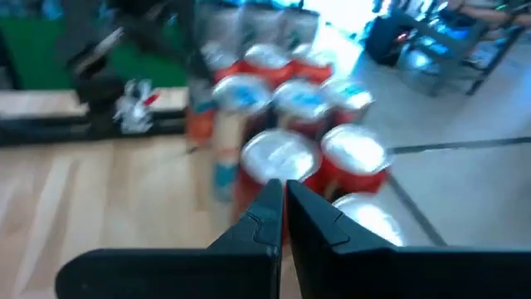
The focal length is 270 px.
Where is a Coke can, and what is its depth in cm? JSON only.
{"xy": [266, 58], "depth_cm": 32.7}
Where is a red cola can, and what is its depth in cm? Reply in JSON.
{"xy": [357, 159], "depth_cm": 21.3}
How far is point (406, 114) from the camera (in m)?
2.491
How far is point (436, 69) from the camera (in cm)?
329.6
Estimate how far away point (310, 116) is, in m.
0.232
